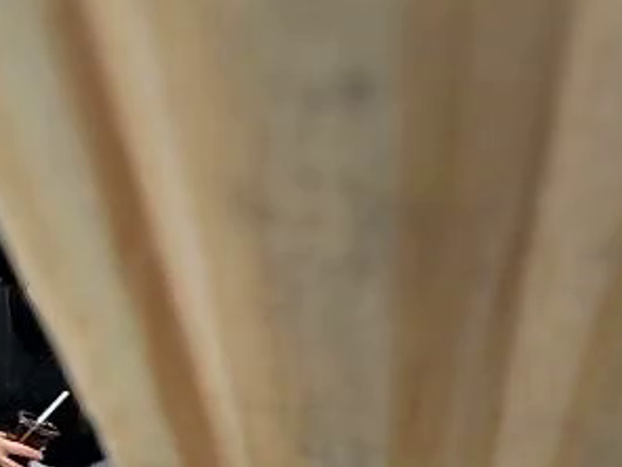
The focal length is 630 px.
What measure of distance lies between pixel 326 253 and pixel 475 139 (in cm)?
1.3

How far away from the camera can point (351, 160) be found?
0.045m

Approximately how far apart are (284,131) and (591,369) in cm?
2.9

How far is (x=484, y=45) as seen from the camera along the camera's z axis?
0.138ft

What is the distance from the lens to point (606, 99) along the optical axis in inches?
1.64

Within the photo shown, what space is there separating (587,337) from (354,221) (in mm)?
20

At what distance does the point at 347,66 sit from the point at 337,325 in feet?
0.057

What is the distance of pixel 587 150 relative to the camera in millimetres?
43

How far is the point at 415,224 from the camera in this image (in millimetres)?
45

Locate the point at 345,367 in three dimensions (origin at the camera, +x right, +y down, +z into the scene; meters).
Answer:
(0.003, 0.010, 0.048)

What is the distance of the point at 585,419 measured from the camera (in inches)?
1.87

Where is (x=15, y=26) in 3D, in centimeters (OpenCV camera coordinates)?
(-1.8, -1.2, 4.6)

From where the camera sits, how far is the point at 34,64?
47 mm

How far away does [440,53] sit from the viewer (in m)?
0.042

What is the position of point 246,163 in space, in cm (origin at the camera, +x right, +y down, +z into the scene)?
(-0.4, -0.4, 4.6)

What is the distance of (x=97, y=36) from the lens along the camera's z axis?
0.046 m

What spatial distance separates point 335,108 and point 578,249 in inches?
0.76
